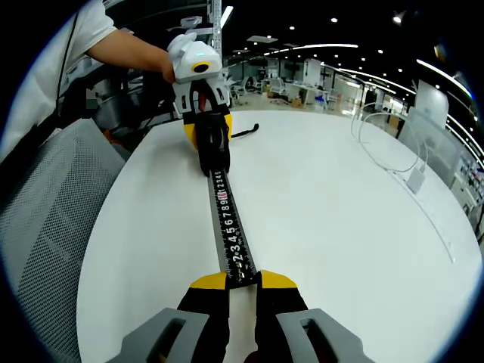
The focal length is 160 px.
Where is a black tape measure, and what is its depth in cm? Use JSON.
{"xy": [232, 246], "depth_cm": 13.4}
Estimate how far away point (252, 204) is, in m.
0.19
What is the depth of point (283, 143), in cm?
31.6
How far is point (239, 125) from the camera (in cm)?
39.9
